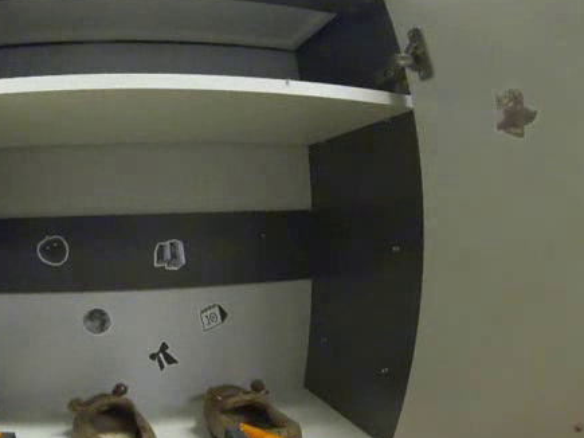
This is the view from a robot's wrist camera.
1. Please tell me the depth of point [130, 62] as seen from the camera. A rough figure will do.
56 cm
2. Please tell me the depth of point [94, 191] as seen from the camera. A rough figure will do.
54 cm
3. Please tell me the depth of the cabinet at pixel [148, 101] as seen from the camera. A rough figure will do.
38 cm
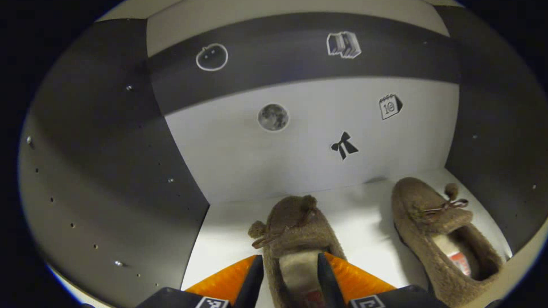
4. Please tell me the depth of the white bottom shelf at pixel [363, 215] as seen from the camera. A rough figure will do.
23 cm
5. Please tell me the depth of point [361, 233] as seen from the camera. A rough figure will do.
20 cm
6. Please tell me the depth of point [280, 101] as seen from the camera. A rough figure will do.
22 cm
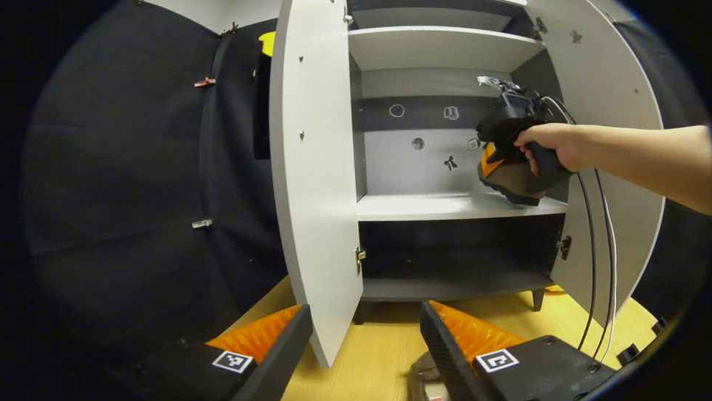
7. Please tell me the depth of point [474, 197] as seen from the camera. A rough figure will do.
53 cm
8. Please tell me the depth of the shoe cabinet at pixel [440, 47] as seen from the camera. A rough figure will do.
45 cm
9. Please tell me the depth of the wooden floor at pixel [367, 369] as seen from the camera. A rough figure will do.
35 cm
